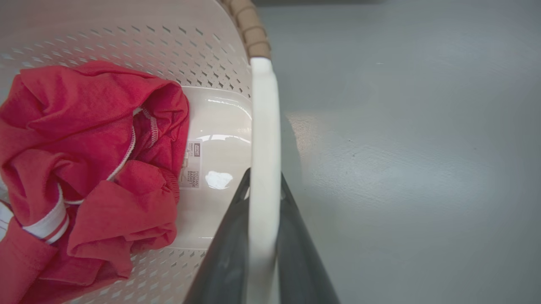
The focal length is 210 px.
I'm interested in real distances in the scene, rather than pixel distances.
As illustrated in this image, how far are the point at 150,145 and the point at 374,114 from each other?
22.5cm

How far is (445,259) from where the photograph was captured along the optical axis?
18.9cm

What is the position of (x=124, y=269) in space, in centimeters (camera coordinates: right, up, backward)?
(-13.0, -8.9, -17.9)

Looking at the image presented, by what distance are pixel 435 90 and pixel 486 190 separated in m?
0.103

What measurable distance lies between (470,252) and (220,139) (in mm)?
267

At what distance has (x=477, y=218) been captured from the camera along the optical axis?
0.185 meters

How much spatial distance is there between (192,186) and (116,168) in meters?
0.074

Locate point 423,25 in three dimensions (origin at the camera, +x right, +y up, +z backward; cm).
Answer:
(14.4, 13.6, -19.2)

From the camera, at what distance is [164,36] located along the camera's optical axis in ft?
0.508

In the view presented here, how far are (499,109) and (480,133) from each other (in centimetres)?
2.8

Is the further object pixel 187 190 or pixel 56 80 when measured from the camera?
pixel 187 190

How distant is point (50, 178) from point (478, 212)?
1.169ft

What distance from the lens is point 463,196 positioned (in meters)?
0.188

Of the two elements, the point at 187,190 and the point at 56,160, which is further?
the point at 187,190

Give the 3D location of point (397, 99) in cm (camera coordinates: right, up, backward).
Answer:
(12.0, 6.6, -19.8)

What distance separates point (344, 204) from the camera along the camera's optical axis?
0.679 feet

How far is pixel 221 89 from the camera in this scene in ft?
0.710

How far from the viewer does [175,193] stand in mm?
210

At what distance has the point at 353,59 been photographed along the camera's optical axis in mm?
205

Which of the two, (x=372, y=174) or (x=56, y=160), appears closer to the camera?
(x=56, y=160)

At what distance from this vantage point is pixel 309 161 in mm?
213
